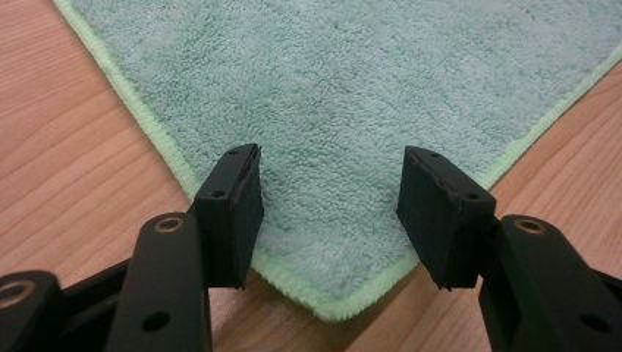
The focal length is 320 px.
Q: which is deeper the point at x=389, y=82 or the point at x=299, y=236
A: The point at x=389, y=82
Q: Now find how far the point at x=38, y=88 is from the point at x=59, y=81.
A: 0.8 centimetres
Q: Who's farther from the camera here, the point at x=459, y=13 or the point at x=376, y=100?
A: The point at x=459, y=13
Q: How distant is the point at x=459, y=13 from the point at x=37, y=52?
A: 19.9 centimetres
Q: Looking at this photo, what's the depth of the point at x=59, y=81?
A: 13.1 centimetres
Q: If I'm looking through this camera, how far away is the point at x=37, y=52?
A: 13.8 centimetres
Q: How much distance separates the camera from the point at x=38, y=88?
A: 12.9 centimetres
